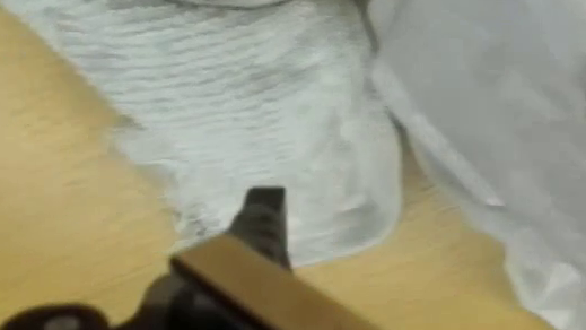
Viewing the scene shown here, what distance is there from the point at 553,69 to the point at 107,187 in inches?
9.27

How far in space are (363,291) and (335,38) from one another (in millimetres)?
198

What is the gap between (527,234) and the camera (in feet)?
0.940

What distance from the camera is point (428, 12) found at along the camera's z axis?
26.1 cm

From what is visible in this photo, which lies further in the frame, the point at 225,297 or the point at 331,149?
the point at 331,149

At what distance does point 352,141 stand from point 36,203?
6.78 inches

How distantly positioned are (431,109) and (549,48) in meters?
0.043

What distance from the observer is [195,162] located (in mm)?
322

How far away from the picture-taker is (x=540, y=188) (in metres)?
0.269

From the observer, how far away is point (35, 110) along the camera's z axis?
0.390 meters

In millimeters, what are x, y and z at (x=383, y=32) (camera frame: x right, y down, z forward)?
(32, -46, 285)

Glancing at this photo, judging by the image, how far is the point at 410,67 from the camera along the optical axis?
0.881 ft

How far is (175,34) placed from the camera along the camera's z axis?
0.931ft

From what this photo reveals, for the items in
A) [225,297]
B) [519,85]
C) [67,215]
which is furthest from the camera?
[67,215]

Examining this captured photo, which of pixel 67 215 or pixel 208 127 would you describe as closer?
pixel 208 127

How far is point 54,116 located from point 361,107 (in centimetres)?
15.3

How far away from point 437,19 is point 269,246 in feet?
0.483

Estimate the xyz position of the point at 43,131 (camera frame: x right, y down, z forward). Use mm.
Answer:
(-116, -16, 396)

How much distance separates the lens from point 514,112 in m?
0.261

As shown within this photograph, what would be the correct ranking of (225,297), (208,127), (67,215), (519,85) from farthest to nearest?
(67,215), (208,127), (519,85), (225,297)

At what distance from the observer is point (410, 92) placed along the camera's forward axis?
272 mm

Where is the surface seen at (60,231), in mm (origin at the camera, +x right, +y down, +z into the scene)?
(-116, 32, 430)
